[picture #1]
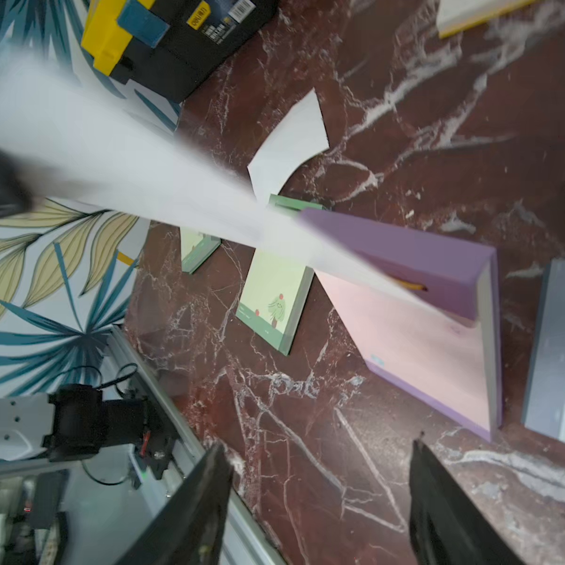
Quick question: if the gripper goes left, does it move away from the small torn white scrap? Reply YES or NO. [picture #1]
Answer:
NO
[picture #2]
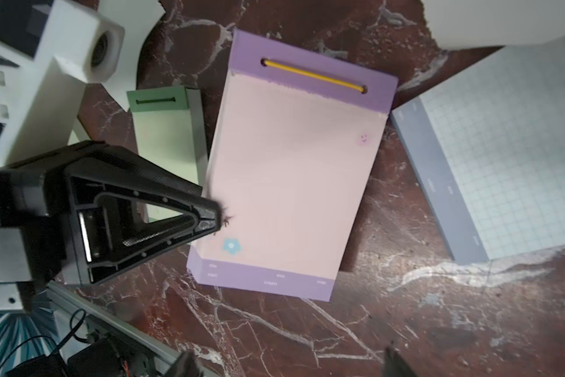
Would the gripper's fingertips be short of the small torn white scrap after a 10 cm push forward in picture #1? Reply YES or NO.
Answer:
YES
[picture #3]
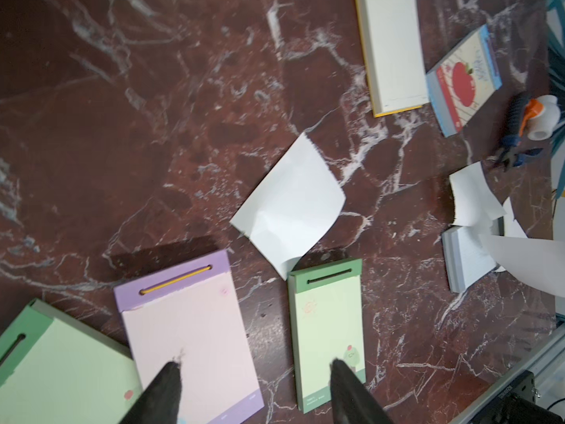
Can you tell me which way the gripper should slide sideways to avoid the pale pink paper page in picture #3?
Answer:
Right
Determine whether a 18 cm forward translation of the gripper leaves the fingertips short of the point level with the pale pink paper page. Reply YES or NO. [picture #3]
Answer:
NO
